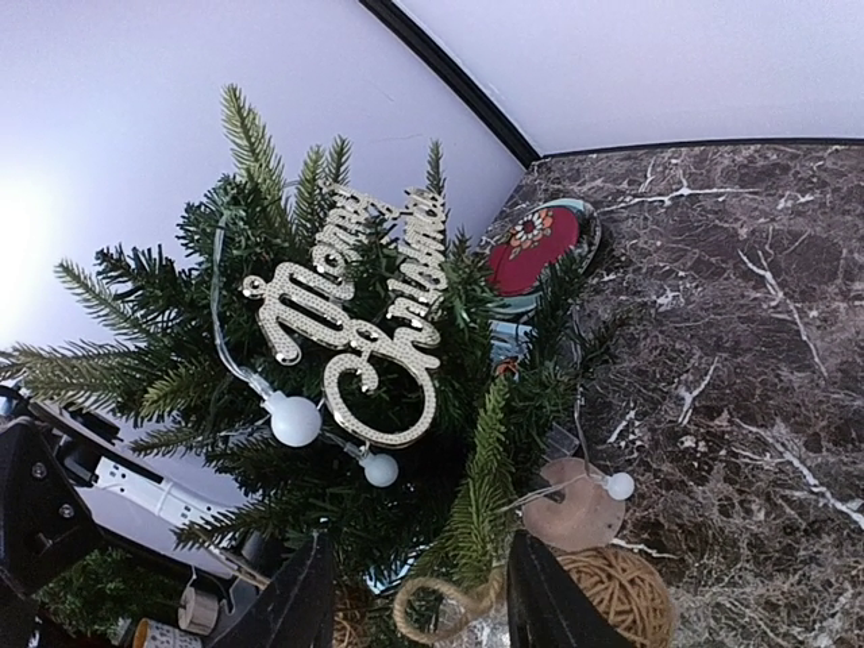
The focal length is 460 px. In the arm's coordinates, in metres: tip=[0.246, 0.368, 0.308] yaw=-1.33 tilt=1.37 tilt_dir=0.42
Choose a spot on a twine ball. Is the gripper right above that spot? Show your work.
Twine ball: at (625, 587)
Spot straight below the gripper: (704, 628)
Error right in the picture ≈ 0.019 m, ignoring height (the point only appears left of the landing spot because of the viewpoint)
Error up in the picture ≈ 0.001 m
Picture right, in the arm's axes = (cos(yaw), sin(yaw)) = (cos(-1.33), sin(-1.33)) = (0.238, -0.971)
Picture up, in the arm's axes = (-sin(yaw), cos(yaw)) = (0.971, 0.238)
Move = error right × picture right + error up × picture up = 0.019 × (0.238, -0.971) + 0.001 × (0.971, 0.238) = (0.005, -0.018) m
Goal = tip + move = (0.246, 0.368) + (0.005, -0.018) = (0.251, 0.350) m
Distance to move = √(0.005² + (-0.018)²) = 0.019 m
Lined up (within 0.02 m)? 0.019 < 0.02, so yes
